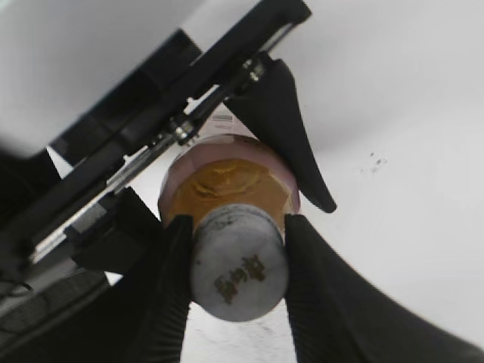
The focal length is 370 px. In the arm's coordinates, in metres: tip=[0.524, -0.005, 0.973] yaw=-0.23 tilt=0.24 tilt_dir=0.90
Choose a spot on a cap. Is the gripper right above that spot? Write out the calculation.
Cap: at (240, 263)
Spot straight below the gripper: (240, 245)
Gap right in the image ≈ -0.003 m
Gap up in the image ≈ 0.004 m
Image right, in the arm's axes = (cos(yaw), sin(yaw)) = (cos(-0.23), sin(-0.23)) = (0.974, -0.228)
Image up, in the arm's axes = (-sin(yaw), cos(yaw)) = (0.228, 0.974)
Move = gap right · image right + gap up · image up = -0.003 · (0.974, -0.228) + 0.004 · (0.228, 0.974) = (-0.002, 0.005) m
New position = tip + move = (0.524, -0.005) + (-0.002, 0.005) = (0.522, 0.000) m
Length of the move = √((-0.002)² + 0.005²) = 0.005 m
Lined up (within 0.02 m)? 0.005 < 0.02, so yes
